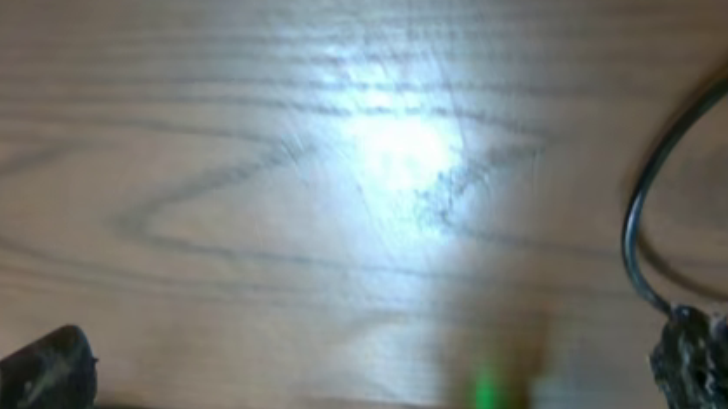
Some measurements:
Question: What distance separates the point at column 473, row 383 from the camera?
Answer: 28.4 cm

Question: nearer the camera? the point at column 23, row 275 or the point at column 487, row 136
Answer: the point at column 487, row 136

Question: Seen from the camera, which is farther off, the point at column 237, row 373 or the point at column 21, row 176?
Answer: the point at column 237, row 373

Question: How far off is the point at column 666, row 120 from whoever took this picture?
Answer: 18.2 cm

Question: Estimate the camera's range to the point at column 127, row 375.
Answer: 34.1 cm

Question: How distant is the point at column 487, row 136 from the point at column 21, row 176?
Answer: 20.7 cm

